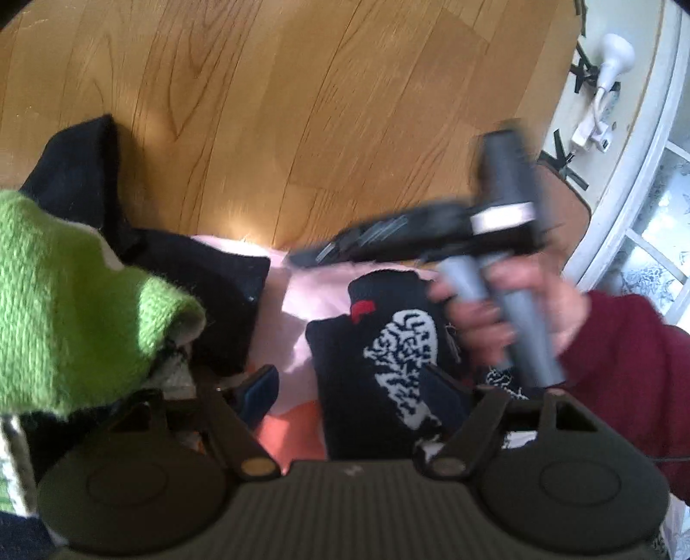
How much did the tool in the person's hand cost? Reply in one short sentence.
I can't tell its price from a photo.

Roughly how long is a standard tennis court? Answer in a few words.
About 23.8 metres

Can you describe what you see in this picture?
A hand holds a blurry T-shaped tool over a pile of knitted and patterned fabric items lying on a wood-grain surface, with part of a gripper along the bottom edge.

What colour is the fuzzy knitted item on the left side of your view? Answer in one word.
Green

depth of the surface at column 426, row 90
28.3 centimeters

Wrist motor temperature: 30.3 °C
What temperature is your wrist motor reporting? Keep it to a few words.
30.3 °C

